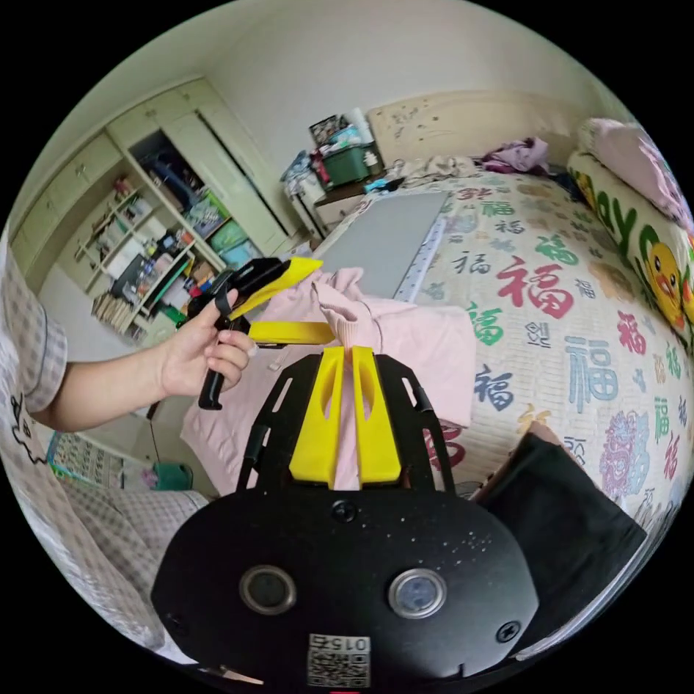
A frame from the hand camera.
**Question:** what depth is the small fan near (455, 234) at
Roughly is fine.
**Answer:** This photo doesn't show any small fan.

